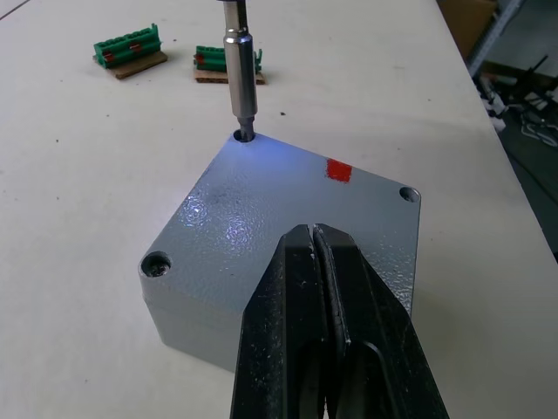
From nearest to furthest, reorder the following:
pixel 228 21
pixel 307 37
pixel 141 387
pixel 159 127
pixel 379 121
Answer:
pixel 228 21 < pixel 141 387 < pixel 159 127 < pixel 379 121 < pixel 307 37

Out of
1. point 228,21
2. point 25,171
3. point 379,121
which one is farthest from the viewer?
point 379,121

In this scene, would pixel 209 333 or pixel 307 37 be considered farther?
pixel 307 37

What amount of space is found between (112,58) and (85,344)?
0.183m

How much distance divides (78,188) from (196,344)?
0.106 m

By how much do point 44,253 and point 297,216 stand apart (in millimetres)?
114

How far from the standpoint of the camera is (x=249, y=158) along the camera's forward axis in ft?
0.415

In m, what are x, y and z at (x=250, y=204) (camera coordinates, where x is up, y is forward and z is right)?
(0.001, 0.113, -0.010)

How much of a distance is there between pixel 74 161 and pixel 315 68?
191mm

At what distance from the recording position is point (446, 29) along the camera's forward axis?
38.3 centimetres

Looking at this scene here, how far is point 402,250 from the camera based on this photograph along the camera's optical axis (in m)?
0.112

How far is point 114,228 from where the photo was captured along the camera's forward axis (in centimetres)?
16.0

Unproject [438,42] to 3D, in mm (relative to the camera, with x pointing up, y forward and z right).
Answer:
(174, 355, 166)

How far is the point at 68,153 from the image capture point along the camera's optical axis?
183 mm

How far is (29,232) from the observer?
151 mm

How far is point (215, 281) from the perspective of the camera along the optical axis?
0.095m

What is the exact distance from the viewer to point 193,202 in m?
0.110

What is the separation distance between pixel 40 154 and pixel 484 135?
0.298m

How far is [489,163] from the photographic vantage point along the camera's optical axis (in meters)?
0.241

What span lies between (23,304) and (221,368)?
0.081 m

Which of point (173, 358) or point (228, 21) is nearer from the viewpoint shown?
point (228, 21)

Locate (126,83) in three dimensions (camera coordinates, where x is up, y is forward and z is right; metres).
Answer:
(0.084, 0.228, -0.102)

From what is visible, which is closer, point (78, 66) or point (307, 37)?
point (78, 66)
